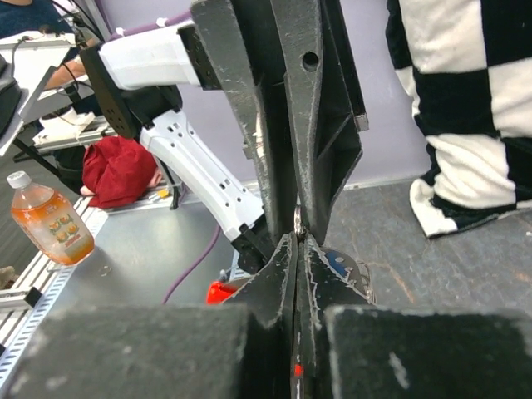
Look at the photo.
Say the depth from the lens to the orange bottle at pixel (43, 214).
approx. 0.643 m
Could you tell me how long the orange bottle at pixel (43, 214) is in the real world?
approx. 0.200 m
